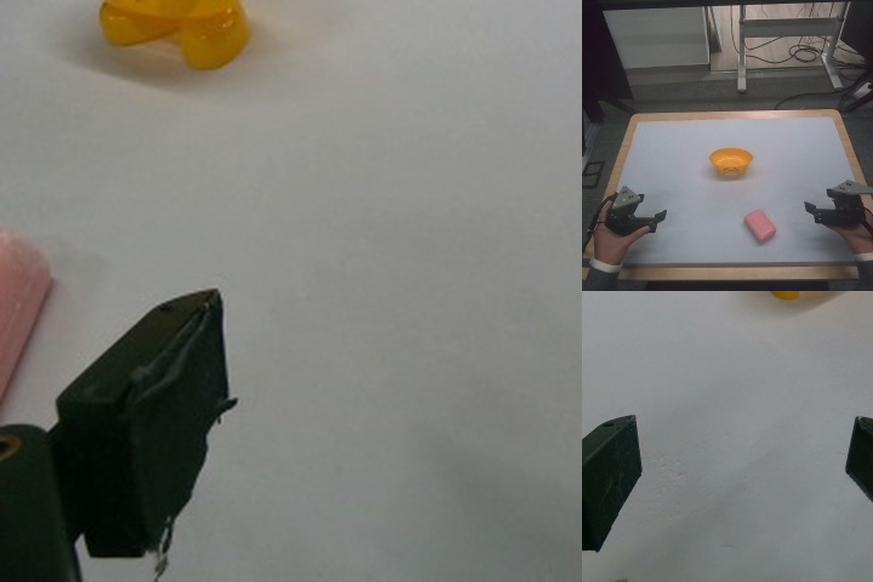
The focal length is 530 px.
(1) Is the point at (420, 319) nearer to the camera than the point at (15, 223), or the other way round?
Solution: The point at (420, 319)
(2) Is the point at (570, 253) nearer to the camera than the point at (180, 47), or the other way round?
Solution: The point at (570, 253)
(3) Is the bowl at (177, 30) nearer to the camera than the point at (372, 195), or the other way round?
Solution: The point at (372, 195)
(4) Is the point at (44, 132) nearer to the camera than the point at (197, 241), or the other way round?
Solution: The point at (197, 241)
